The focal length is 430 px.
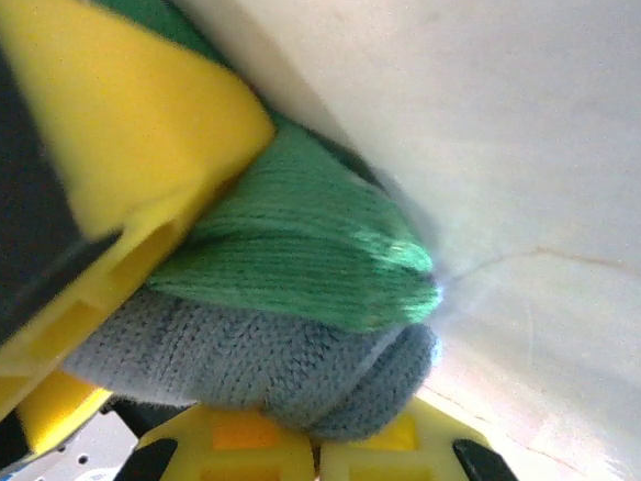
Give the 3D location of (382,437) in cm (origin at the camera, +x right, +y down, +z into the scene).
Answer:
(1.0, 3.1, 6.8)

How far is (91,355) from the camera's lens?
0.060 metres

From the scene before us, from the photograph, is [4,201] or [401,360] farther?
[401,360]

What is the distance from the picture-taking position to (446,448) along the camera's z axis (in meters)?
0.062

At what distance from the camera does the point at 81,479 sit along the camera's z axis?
307 millimetres

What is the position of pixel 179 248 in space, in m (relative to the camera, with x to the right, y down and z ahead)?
(-0.021, 0.001, 0.064)

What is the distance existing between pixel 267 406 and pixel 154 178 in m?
0.035

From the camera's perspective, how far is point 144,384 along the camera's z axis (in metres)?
0.061

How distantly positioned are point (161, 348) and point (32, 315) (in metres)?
0.021

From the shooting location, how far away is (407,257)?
63 millimetres

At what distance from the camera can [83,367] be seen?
61 millimetres

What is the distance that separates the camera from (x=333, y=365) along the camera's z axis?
0.191ft

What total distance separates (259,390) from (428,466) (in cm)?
2.5

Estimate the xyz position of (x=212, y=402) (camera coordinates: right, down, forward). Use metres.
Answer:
(-0.016, 0.024, 0.063)

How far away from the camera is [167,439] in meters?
0.062

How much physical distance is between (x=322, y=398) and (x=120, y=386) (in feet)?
0.098

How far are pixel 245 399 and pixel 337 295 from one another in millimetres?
20

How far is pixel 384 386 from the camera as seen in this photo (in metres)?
0.063
